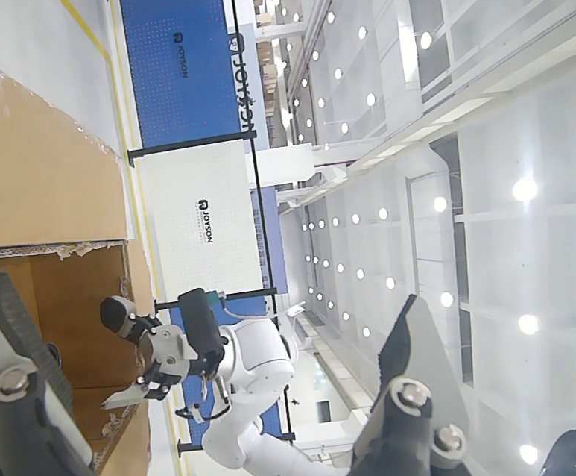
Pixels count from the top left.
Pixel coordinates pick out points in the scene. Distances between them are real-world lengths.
1. What's the length of the vector from point (150, 171) to point (445, 197)?
4.23 m
2. Hey, which is nearer the camera, point (150, 171) or point (78, 13)?
point (78, 13)
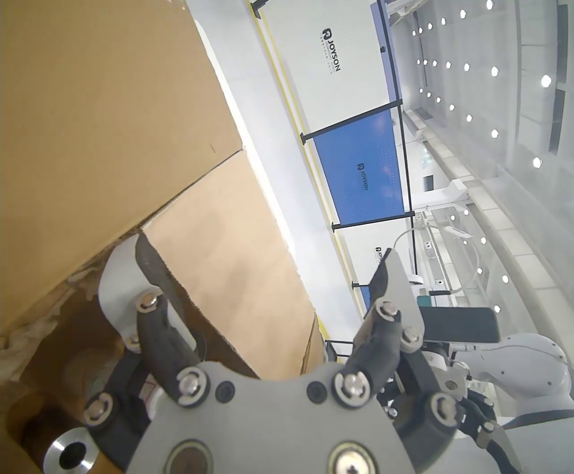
3. What's the length of the vector from point (66, 265) to point (354, 186)?
3.22 m
4. Hey, which is nearer the camera, point (418, 113) or point (354, 186)?
point (354, 186)
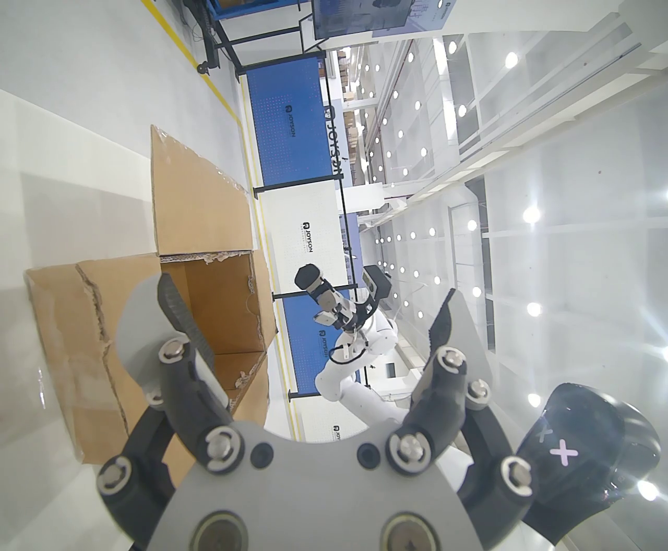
5. What's the length of the vector from point (480, 356) to point (134, 137)?
1.74 m
6. Hey, which is nearer the camera, point (480, 356) or point (436, 154)?
point (480, 356)
